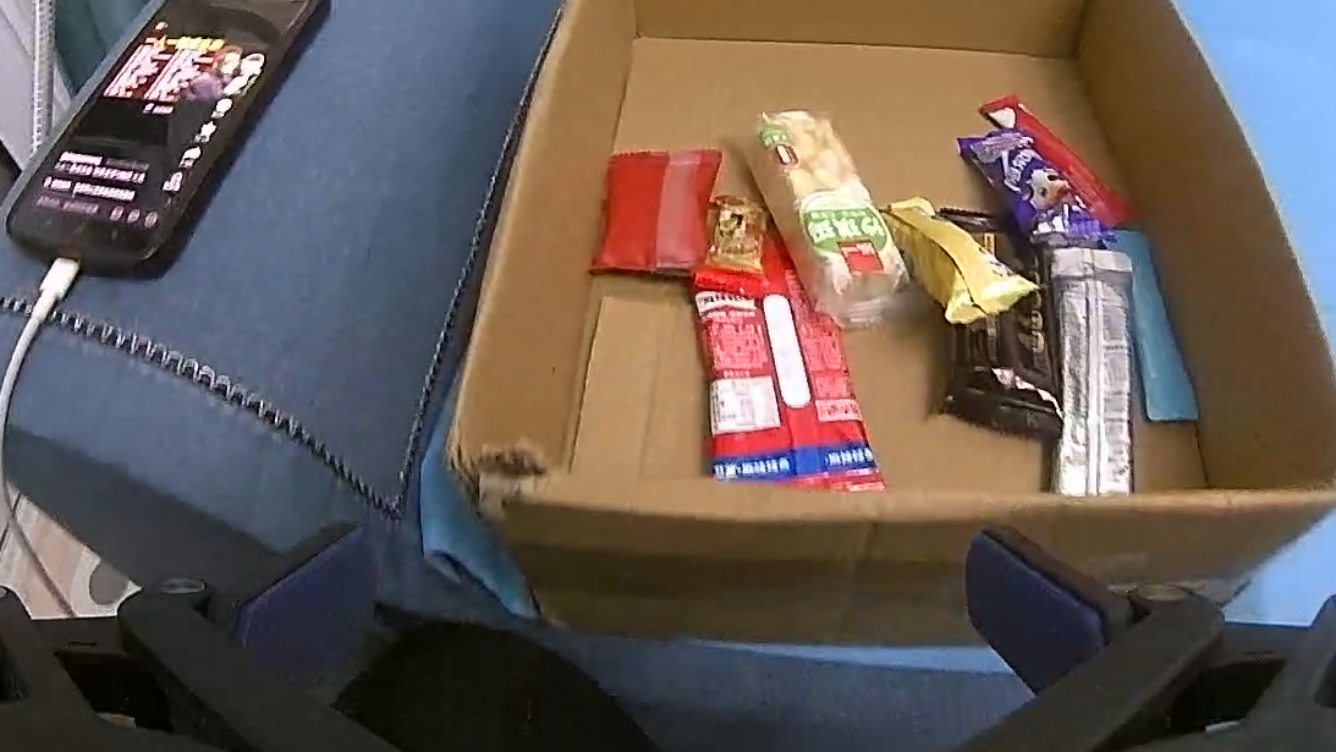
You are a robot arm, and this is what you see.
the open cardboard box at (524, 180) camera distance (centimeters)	32.8
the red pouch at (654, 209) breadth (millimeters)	50
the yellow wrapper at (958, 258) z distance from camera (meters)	0.350
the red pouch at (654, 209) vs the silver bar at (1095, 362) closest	silver bar
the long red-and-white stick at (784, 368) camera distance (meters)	0.371
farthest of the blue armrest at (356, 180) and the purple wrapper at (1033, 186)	purple wrapper
